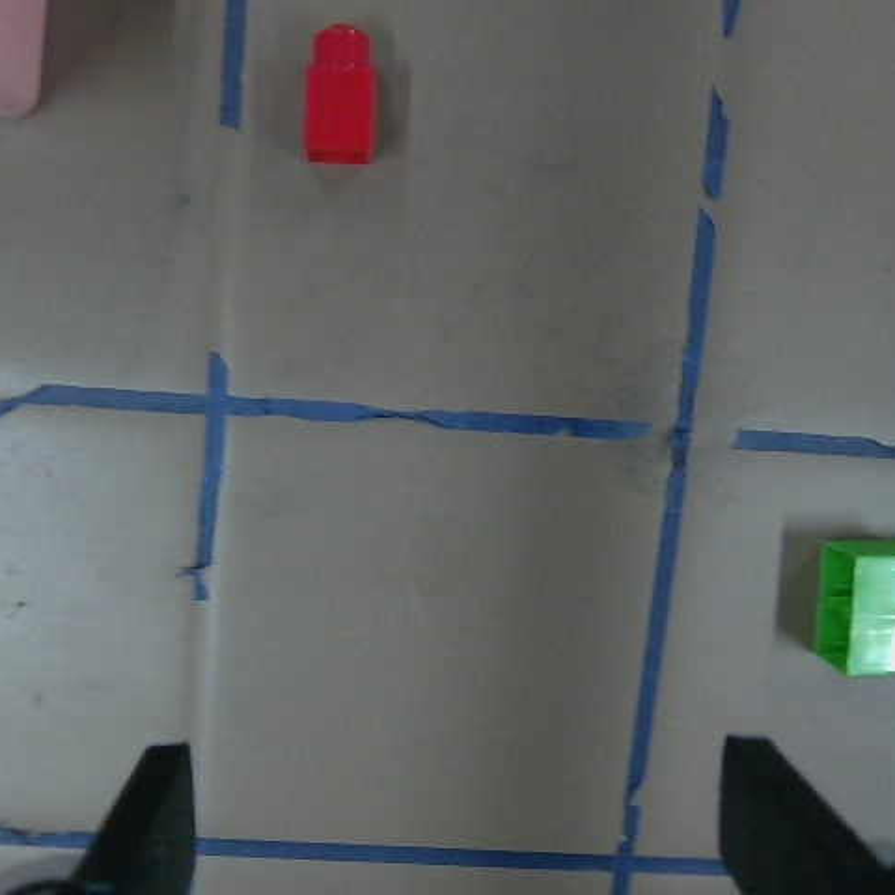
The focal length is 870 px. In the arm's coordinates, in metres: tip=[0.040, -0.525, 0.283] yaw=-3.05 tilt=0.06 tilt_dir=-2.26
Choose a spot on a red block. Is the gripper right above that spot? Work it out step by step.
Red block: at (340, 79)
Spot straight below the gripper: (391, 520)
Offset right in the picture: about -0.019 m
Offset up in the picture: about 0.207 m
Picture right, in the arm's axes = (cos(yaw), sin(yaw)) = (cos(-3.05), sin(-3.05)) = (-0.996, -0.091)
Picture up, in the arm's axes = (-sin(yaw), cos(yaw)) = (0.091, -0.996)
Move = offset right * picture right + offset up * picture up = -0.019 * (-0.996, -0.091) + 0.207 * (0.091, -0.996) = (0.038, -0.204) m
Target = tip + move = (0.040, -0.525) + (0.038, -0.204) = (0.078, -0.729) m
Length of the move = sqrt(0.038^2 + (-0.204)^2) = 0.208 m
Lined up (within 0.02 m)? 0.208 >= 0.02, so no
